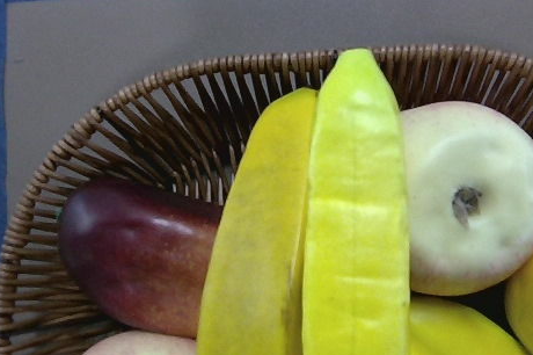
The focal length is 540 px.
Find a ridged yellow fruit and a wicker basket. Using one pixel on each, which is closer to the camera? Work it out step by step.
Ridged yellow fruit: pixel (356, 256), depth ~ 16.4 cm
Wicker basket: pixel (174, 130), depth ~ 25.7 cm
Compare the depths: 16.4 < 25.7
Closer to the camera: ridged yellow fruit
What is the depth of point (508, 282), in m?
0.22
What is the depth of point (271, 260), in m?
0.18
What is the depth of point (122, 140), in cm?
25.1
